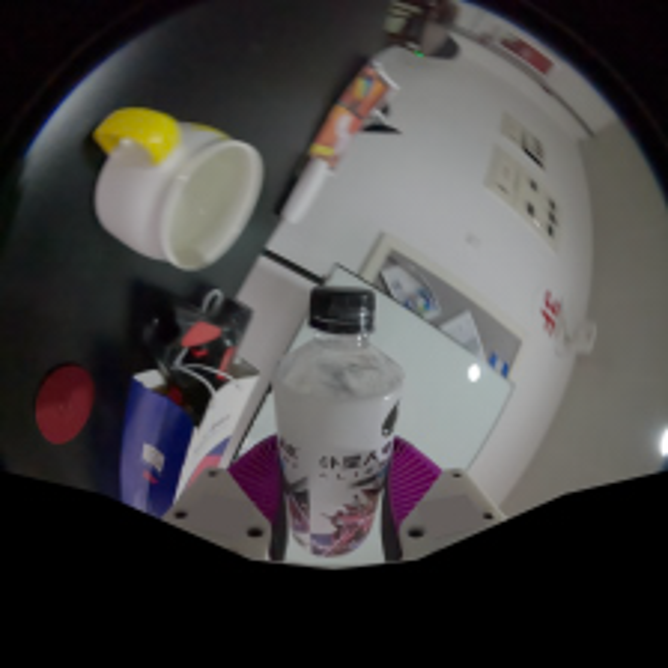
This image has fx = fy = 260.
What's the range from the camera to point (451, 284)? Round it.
Looks like 121 cm.
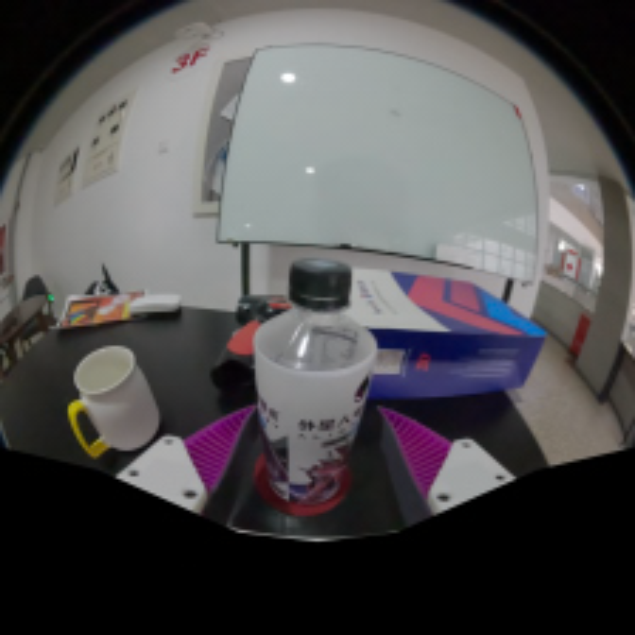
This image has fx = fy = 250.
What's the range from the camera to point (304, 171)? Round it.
Looks like 67 cm.
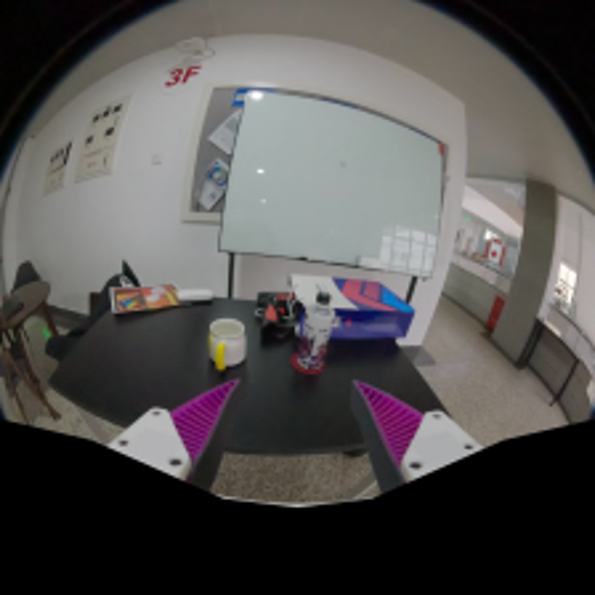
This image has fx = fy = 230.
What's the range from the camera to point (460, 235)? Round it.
Looks like 400 cm.
